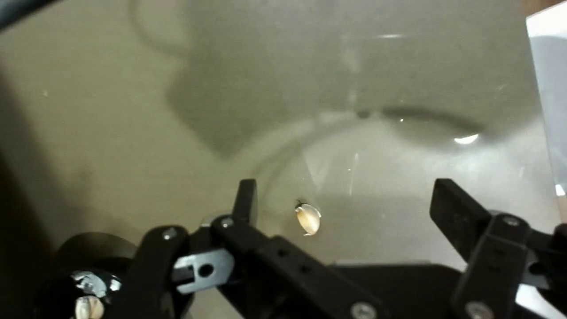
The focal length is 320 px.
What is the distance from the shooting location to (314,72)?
0.27 m

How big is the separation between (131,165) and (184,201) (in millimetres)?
69

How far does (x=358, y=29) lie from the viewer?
25.5 cm

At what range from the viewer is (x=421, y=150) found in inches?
10.67

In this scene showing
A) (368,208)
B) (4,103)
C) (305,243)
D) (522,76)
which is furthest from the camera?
(4,103)

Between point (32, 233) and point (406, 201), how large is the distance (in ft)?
1.48

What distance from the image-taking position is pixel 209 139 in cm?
31.6

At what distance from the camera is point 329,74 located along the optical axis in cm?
27.1

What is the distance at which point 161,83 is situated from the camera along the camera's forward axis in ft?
1.02

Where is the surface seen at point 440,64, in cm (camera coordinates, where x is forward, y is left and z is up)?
(24.9, -11.9, 7.3)

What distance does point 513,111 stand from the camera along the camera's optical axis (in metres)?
0.25

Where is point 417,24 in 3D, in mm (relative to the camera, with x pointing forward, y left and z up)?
(244, -99, 102)

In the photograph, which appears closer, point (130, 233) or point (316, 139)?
point (316, 139)

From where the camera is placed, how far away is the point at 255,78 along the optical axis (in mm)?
288

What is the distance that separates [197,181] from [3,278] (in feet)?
1.13

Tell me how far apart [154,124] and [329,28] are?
192 millimetres

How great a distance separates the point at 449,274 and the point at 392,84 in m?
0.20

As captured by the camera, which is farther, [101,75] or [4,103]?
[4,103]

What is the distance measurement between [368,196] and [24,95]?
377 mm

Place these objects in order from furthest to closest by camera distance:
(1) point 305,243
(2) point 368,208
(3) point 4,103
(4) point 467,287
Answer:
(3) point 4,103
(1) point 305,243
(2) point 368,208
(4) point 467,287

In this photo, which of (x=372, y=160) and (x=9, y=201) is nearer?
(x=372, y=160)

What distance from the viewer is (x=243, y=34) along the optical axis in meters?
0.28

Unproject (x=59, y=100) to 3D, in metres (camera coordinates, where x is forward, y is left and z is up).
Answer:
(0.344, 0.238, 0.064)
